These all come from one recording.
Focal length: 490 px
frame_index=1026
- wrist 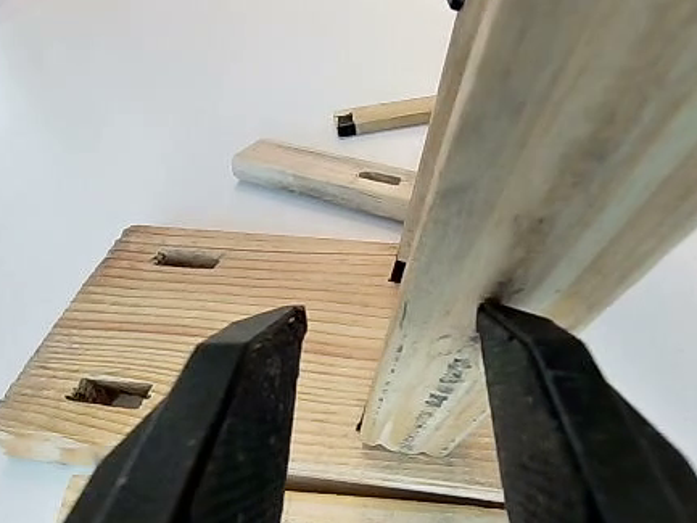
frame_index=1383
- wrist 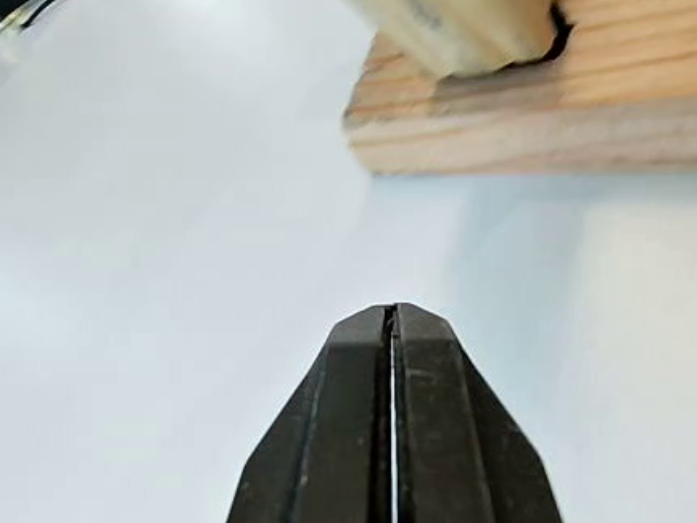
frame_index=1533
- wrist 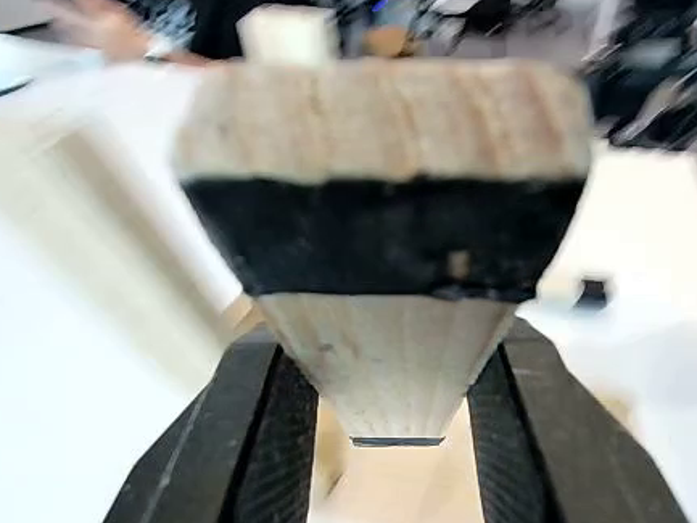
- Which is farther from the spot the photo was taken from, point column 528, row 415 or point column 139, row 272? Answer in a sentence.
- Between point column 528, row 415 and point column 139, row 272, the more distant from the lens is point column 139, row 272.
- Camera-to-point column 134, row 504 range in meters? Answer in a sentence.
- Looking through the camera, point column 134, row 504 is about 0.056 m away.
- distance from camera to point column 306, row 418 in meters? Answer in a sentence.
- The depth at point column 306, row 418 is 0.081 m.
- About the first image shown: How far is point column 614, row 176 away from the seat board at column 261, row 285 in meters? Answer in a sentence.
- distance from point column 614, row 176 to the seat board at column 261, row 285 is roughly 0.205 m
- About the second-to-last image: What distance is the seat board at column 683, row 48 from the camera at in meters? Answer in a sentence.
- Seen from the camera, the seat board at column 683, row 48 lies at a depth of 0.116 m.
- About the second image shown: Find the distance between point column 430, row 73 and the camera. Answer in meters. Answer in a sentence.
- The estimated depth of point column 430, row 73 from the camera is 0.152 m.
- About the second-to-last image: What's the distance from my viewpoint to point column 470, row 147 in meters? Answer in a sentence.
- Seen from the camera, point column 470, row 147 lies at a depth of 0.151 m.
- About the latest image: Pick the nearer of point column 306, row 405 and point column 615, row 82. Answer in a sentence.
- Comparing point column 306, row 405 with point column 615, row 82, the nearer to the camera is point column 306, row 405.
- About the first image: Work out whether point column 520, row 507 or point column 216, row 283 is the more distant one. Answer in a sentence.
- Out of point column 520, row 507 and point column 216, row 283, the one further from the camera is point column 216, row 283.
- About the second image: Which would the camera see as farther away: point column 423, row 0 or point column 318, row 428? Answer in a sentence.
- When point column 423, row 0 and point column 318, row 428 are compared by camera distance, the farther is point column 423, row 0.
